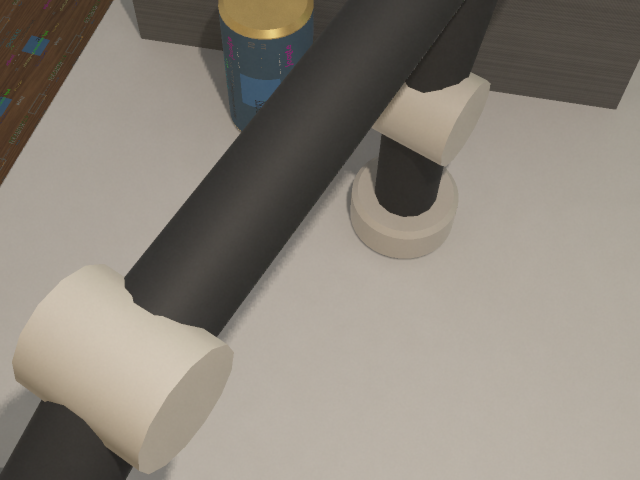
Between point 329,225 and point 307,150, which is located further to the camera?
point 329,225

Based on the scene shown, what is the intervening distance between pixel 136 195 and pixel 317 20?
19.7 centimetres

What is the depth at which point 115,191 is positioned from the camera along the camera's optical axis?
26.47 inches

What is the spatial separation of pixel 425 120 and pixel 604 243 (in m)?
0.21

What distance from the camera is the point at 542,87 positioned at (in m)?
0.71

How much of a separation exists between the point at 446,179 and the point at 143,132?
0.24 meters

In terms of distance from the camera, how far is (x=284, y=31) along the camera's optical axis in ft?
1.96

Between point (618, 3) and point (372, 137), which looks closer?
point (618, 3)

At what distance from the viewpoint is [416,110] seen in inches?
20.56

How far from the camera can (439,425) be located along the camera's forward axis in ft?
1.91

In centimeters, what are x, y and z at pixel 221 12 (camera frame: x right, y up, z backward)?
(-6.7, 15.6, -60.6)

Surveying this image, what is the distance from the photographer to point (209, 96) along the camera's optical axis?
0.72m

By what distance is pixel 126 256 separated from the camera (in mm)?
643

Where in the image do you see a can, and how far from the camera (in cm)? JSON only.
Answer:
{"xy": [261, 49], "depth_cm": 60.5}

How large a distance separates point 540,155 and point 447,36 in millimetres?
230

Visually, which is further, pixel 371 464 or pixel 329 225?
pixel 329 225

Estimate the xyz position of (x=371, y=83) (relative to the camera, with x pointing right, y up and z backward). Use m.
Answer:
(0.023, 0.069, -0.392)

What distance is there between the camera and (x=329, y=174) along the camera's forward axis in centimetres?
38.6
